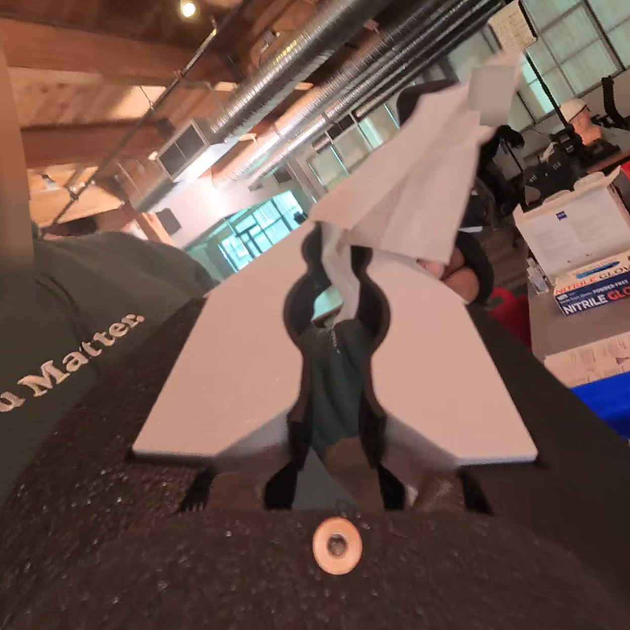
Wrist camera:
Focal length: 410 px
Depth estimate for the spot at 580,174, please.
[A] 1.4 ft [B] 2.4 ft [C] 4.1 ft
[C] 4.1 ft
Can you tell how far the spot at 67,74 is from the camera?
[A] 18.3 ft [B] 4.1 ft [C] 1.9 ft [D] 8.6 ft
[D] 8.6 ft
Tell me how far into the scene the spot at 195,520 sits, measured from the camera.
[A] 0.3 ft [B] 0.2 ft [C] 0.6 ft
[B] 0.2 ft
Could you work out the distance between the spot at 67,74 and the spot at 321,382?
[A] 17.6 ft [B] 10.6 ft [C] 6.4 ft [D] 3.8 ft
[B] 10.6 ft
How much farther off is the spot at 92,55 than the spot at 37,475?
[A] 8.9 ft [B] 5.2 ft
[A] 8.9 ft
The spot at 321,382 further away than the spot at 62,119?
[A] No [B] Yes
[A] No
